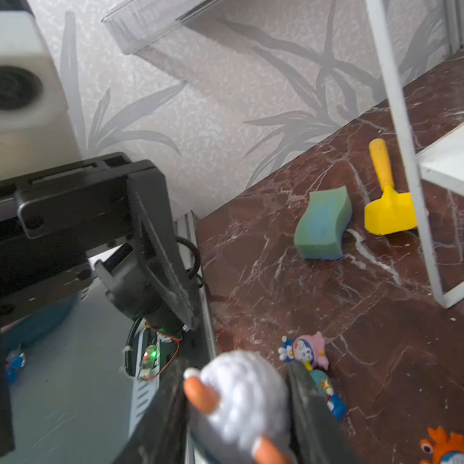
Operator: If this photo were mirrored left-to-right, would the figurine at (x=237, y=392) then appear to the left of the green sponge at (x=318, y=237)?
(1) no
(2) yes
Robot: 1
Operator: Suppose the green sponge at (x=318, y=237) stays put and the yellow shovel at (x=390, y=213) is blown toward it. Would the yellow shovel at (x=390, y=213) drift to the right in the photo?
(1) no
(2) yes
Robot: 1
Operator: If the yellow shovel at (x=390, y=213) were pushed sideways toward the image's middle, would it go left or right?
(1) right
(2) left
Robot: 2
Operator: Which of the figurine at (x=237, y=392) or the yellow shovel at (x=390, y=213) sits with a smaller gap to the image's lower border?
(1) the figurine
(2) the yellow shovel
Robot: 1
